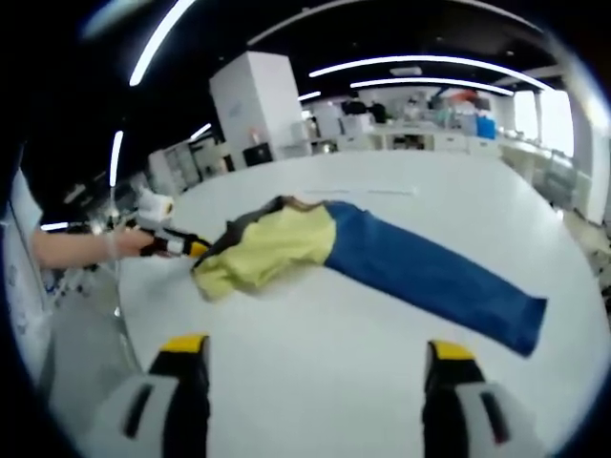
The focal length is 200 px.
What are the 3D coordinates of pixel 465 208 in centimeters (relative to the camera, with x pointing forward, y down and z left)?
(32.4, -7.8, -31.6)

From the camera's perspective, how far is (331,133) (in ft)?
7.380

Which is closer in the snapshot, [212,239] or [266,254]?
[266,254]

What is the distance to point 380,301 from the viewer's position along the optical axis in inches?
8.38

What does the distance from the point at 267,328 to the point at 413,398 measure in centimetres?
17.1

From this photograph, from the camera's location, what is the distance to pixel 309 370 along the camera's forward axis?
0.533ft

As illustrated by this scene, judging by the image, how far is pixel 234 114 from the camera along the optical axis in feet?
8.040

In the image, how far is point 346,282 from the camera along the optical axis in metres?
0.249

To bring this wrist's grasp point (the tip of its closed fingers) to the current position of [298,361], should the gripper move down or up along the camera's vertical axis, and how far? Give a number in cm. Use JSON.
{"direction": "down", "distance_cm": 5.8}

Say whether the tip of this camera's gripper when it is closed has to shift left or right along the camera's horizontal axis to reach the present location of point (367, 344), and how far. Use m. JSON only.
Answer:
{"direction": "right", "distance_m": 0.040}

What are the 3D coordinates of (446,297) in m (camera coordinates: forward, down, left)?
(0.185, 0.058, -0.149)

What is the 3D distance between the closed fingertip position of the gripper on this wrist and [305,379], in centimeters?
7.5

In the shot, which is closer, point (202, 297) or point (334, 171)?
point (202, 297)

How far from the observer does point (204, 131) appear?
15.054 ft

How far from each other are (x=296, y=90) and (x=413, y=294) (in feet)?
12.339

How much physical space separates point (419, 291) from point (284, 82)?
359.3cm

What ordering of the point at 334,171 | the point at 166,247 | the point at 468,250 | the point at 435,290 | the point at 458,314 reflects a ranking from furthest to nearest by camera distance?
the point at 334,171 > the point at 166,247 > the point at 468,250 > the point at 435,290 > the point at 458,314

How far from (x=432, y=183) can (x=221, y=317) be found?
0.565 meters

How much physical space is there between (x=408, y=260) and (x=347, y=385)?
17.9cm

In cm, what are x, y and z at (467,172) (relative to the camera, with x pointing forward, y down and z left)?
(49.6, -25.1, -52.1)

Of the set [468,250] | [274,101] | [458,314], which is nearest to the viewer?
[458,314]

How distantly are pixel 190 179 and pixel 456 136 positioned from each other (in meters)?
6.585

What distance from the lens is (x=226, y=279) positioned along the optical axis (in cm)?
28.6

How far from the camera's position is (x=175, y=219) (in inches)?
30.39

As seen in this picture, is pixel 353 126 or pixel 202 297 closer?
pixel 202 297

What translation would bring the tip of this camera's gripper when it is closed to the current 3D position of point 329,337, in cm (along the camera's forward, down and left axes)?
(6.2, 3.8, -0.5)

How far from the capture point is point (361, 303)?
0.709 ft
